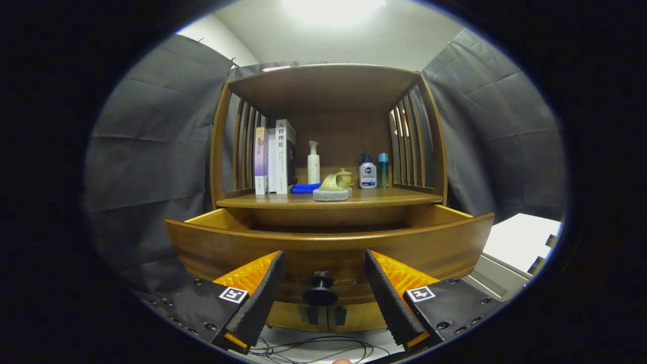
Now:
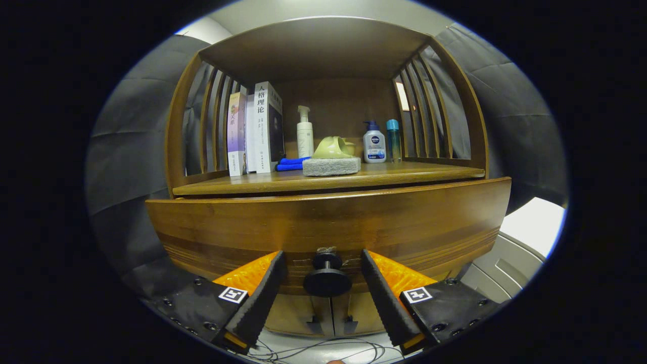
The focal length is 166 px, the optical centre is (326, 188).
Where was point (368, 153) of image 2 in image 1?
[362, 181]
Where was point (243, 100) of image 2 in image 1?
[266, 134]
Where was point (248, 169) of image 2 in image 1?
[270, 189]
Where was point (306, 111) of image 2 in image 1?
[314, 145]
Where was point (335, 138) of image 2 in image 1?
[334, 176]
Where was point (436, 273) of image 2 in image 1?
hidden
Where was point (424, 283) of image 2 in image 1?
on the gripper
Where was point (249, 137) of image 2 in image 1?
[271, 165]
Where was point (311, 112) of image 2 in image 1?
[319, 145]
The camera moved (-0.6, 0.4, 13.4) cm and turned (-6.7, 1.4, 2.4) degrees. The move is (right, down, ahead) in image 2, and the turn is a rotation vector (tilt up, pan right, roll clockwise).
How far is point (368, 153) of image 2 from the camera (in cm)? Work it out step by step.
In image 1: (362, 181)
Lens distortion: too large to triangulate
Depth by eye ≈ 44.4 cm
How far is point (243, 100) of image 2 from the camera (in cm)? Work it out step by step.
In image 1: (266, 134)
Lens distortion: too large to triangulate
Depth by eye ≈ 32.0 cm
